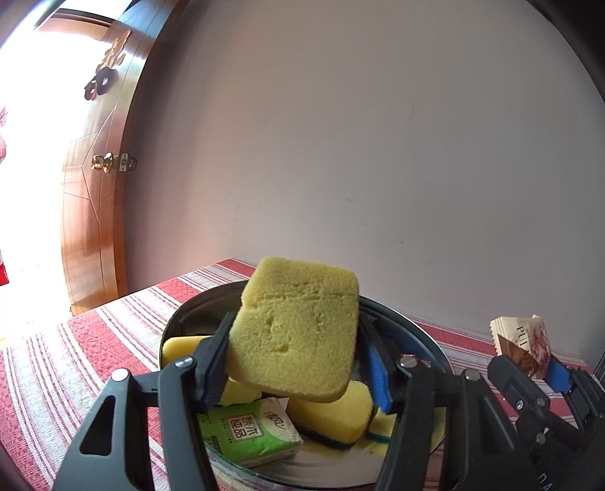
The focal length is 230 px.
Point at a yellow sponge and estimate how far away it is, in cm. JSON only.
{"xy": [293, 334], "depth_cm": 9.5}
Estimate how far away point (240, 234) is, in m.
0.530
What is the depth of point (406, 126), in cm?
35.4
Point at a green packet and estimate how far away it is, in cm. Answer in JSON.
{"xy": [255, 433], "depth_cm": 13.0}
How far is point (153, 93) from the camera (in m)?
0.542
